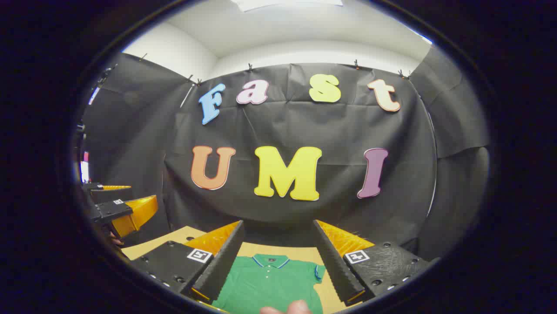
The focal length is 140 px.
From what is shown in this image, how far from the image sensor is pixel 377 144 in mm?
644

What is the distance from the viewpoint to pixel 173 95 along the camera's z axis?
829 mm

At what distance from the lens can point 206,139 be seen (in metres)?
0.85

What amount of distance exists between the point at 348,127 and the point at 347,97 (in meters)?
0.26

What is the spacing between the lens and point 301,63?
33.42 inches

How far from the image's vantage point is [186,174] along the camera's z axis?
782 millimetres

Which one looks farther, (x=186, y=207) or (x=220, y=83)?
(x=220, y=83)

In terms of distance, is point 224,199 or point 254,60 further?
point 254,60

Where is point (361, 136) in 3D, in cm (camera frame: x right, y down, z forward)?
(46.9, -16.0, 68.1)

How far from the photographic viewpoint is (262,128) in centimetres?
80.2

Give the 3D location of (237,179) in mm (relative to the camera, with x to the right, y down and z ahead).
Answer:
(-240, 119, 771)

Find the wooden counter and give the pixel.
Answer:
[174, 237]

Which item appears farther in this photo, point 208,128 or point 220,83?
point 220,83

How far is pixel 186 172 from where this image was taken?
0.79 meters

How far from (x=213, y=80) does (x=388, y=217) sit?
1875 millimetres

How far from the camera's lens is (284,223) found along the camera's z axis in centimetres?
70.4

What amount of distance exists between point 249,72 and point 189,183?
3.627 ft

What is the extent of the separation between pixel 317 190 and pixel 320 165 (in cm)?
15.1
